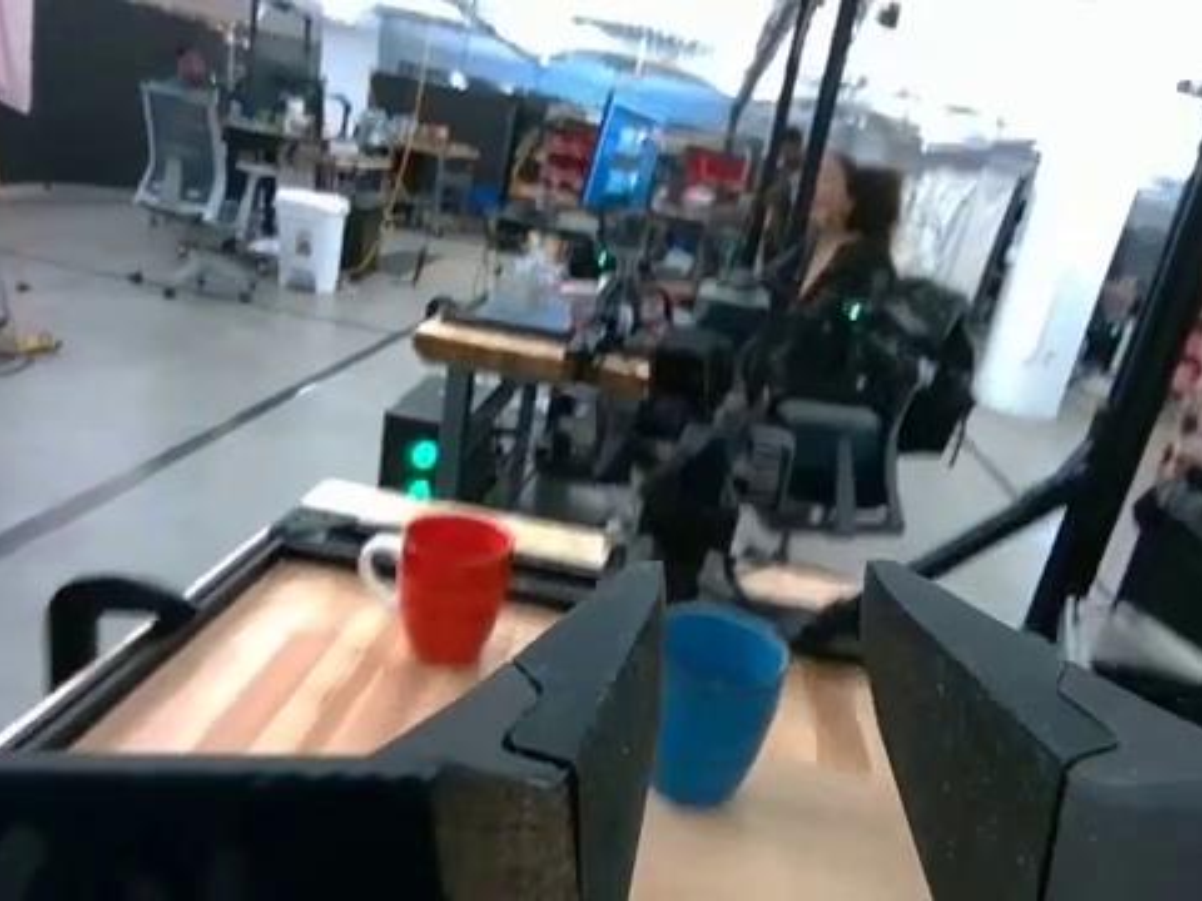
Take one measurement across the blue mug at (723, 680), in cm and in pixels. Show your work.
True span ≈ 12.0 cm
Endpoints: (713, 806), (729, 609)
Apparent span = √((729 − 713)² + (806 − 609)²) = 198 px
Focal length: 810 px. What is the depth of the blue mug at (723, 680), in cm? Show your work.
Distance from the camera = focal length × true span / apparent span = 810 × 12.0 / 198 = 49.1 cm
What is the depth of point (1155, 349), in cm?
69.0
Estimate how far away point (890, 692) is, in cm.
9.4
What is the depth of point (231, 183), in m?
5.08
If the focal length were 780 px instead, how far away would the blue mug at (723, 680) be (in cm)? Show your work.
Distance from the camera = focal length × true span / apparent span = 780 × 12.0 / 198 = 47.3 cm
